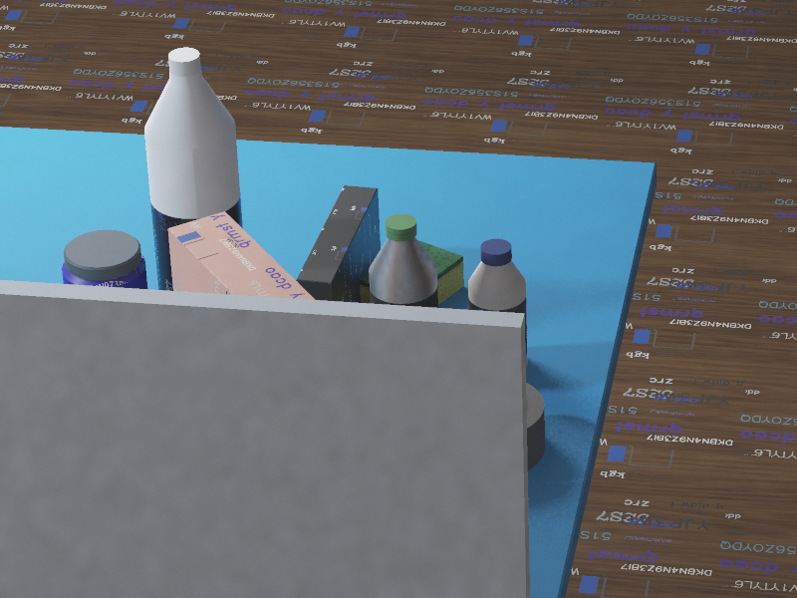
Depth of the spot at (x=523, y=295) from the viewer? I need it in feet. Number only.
10.3
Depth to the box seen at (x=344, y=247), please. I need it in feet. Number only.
10.6
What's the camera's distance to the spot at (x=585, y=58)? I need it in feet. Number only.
16.9
